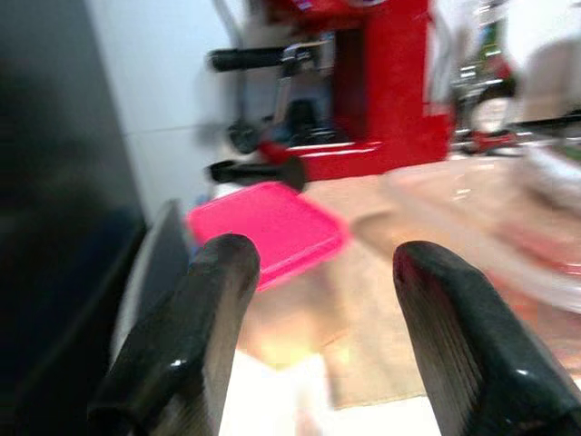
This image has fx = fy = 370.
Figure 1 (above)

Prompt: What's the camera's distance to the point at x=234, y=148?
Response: 50.2 cm

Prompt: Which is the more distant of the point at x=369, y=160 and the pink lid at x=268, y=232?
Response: the point at x=369, y=160

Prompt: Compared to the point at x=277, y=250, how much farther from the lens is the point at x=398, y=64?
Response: 25.2 cm

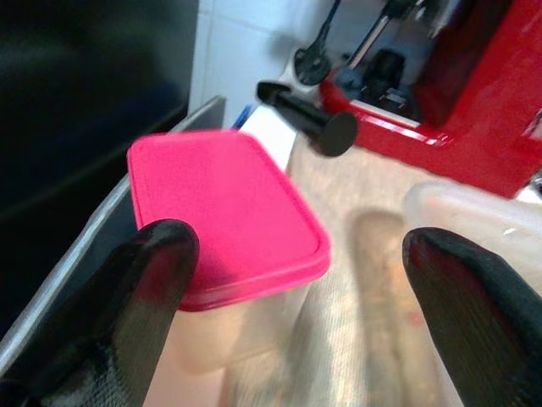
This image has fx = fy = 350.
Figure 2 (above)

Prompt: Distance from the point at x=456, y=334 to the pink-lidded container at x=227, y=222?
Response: 8.4 cm

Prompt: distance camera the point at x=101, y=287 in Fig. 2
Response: 6.6 cm

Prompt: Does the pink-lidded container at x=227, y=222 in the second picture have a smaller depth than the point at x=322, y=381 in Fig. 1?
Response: yes

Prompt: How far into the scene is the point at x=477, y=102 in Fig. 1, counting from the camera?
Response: 54.9 cm

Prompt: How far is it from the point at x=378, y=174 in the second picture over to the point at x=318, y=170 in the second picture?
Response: 6.9 cm

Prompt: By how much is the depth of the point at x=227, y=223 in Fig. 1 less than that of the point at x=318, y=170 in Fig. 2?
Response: 11.3 cm

